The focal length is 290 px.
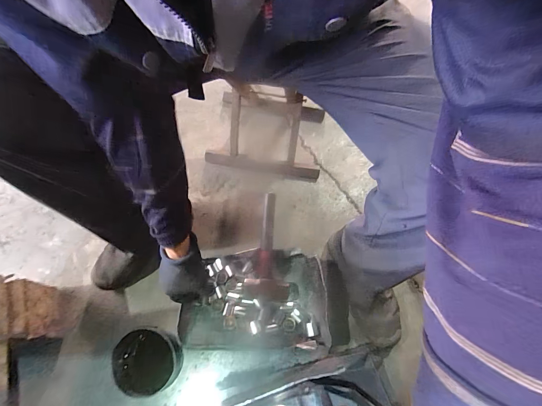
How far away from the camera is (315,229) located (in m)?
0.752

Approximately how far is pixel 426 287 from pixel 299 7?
212mm

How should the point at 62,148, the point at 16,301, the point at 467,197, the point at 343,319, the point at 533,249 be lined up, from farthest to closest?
the point at 343,319, the point at 16,301, the point at 62,148, the point at 467,197, the point at 533,249

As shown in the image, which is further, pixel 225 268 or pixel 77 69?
pixel 225 268

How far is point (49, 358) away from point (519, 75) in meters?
0.817

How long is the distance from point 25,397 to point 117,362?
7.24 inches

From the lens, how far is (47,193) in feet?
1.330

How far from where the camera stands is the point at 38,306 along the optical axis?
56.7 centimetres

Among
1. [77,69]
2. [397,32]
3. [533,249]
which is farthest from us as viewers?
[397,32]

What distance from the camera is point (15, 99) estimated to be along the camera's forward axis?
0.354m

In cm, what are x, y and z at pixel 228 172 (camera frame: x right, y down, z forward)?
(-11.7, -8.4, 78.9)

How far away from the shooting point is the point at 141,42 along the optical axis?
0.243 meters

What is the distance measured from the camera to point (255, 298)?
2.105 feet

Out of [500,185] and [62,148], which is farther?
[62,148]

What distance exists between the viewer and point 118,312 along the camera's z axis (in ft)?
2.109

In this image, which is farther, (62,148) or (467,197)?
(62,148)

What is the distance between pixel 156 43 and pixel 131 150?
0.153 meters

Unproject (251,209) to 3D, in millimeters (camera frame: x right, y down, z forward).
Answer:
(-52, 18, 760)

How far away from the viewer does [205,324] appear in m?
0.609

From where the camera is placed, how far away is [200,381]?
0.581m

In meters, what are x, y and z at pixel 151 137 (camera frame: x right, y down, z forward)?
(-0.149, -0.081, 0.360)

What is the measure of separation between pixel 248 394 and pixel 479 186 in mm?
579

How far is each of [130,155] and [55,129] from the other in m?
0.144
